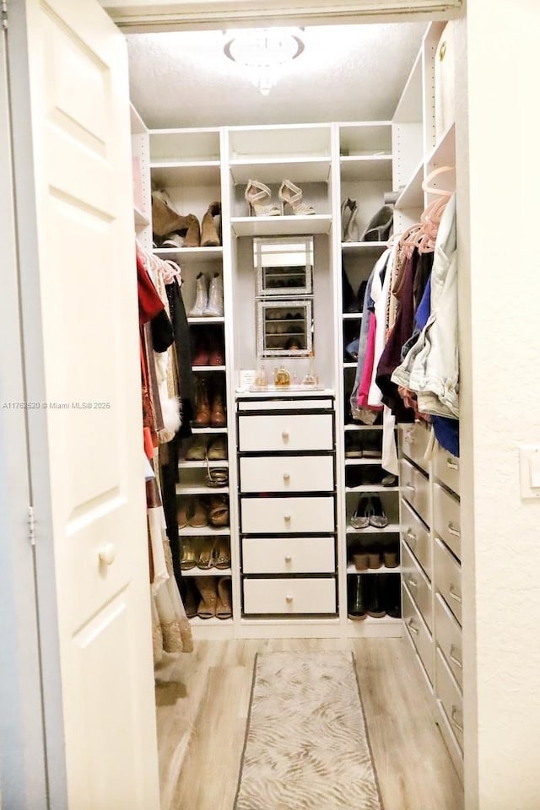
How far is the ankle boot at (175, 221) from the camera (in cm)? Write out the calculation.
Edges: (161, 198), (161, 245)
Real span parallel to the image plane ~ 23.2 cm
Span in pixels = 245 - 198 = 47 px
Focal length ~ 530 px
Distance from the camera = focal length * real span / span in pixels = 530 * 23.2 / 47 = 261.6 cm
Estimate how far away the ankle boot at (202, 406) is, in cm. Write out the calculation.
Edges: (203, 378), (201, 428)
Real span parallel to the image plane ~ 25.9 cm
Span in pixels = sqrt((203 - 201)**2 + (428 - 378)**2) = 50 px
Distance from the camera = focal length * real span / span in pixels = 530 * 25.9 / 50 = 274.5 cm
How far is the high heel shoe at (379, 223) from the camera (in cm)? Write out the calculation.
Edges: (390, 205), (371, 242)
Real span parallel to the image plane ~ 20.2 cm
Span in pixels = sqrt((390 - 371)**2 + (242 - 205)**2) = 42 px
Distance from the camera = focal length * real span / span in pixels = 530 * 20.2 / 42 = 254.9 cm
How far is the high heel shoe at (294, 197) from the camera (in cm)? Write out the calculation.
Edges: (283, 180), (307, 215)
Real span parallel to the image plane ~ 21.2 cm
Span in pixels = sqrt((307 - 283)**2 + (215 - 180)**2) = 42 px
Distance from the camera = focal length * real span / span in pixels = 530 * 21.2 / 42 = 267.5 cm
